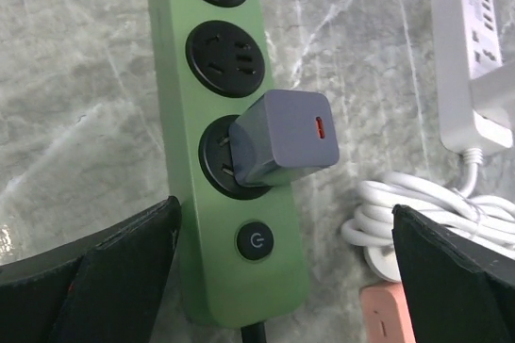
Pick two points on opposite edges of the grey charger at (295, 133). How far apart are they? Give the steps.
Real size ≈ 4.2 cm
Edges: (231, 145), (334, 127)
Size in the image = √((334 − 231)² + (145 − 127)²) = 105 px
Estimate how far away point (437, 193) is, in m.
0.199
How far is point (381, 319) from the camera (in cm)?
19.3
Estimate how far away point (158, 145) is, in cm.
16.6
